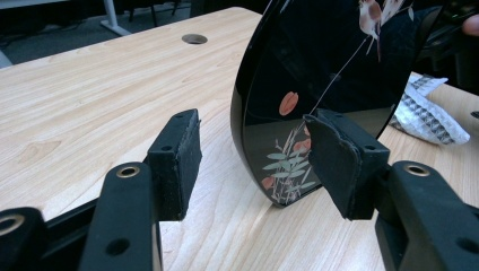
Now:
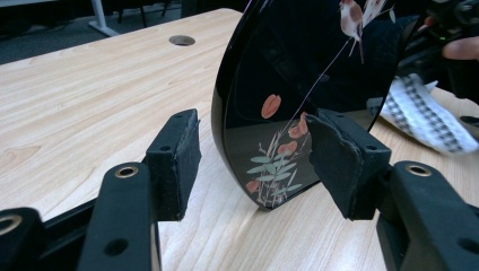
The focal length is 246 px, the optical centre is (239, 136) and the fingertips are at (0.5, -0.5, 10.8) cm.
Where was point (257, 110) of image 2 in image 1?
[274, 107]
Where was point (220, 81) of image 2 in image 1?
[240, 79]
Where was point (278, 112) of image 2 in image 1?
[295, 109]
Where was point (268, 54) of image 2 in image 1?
[279, 53]
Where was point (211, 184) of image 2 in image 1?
[225, 181]
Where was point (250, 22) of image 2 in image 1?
[270, 21]
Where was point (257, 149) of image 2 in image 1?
[273, 146]
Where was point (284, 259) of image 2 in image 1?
[297, 255]
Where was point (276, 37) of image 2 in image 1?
[287, 36]
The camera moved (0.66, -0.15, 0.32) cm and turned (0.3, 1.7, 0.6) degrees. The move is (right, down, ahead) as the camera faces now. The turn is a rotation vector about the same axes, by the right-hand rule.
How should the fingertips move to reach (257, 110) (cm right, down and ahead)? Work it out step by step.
Same point in image 1: (274, 107)
Lens distortion: small
Corrected for the turn = (274, 107) rotated by (-0.3, -1.7, -0.6) degrees = (266, 108)
Disparity in x = 266 - 257 = 9 px, too small to triangulate
Depth ~ 15.0 cm
Right of the camera = (x - centre x) * depth / focal length = (257 - 239) * 15.0 / 246 = 1.1 cm
Down from the camera = (y - centre y) * depth / focal length = (110 - 136) * 15.0 / 246 = -1.6 cm
From the fingertips = (right, down, depth) - fingertips = (1.1, -1.6, 15.0) - (0.5, -0.5, 10.8) = (0.6, -1.1, 4.2) cm
Between the fingers? no
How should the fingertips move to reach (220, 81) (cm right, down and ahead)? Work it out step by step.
Same point in image 1: (240, 79)
Lens distortion: small
Corrected for the turn = (240, 79) rotated by (-0.3, -1.7, -0.6) degrees = (232, 80)
Disparity in x = 232 - 220 = 12 px
Pixels from centre = 232 - 239 = -7 px
Depth = (focal length * move right - pixels from centre * move ahead) / disparity = (246 * 0.66 - (-7) * 0.32) / 12 = (162.36 - (-2.24)) / 12 = 164.6 / 12 = 13.7 cm
Right of the camera = (x - centre x) * depth / focal length = (220 - 239) * 13.7 / 246 = -1.1 cm
Down from the camera = (y - centre y) * depth / focal length = (81 - 136) * 13.7 / 246 = -3.1 cm
From the fingertips = (right, down, depth) - fingertips = (-1.1, -3.1, 13.7) - (0.5, -0.5, 10.8) = (-1.6, -2.6, 2.9) cm
Between the fingers? no
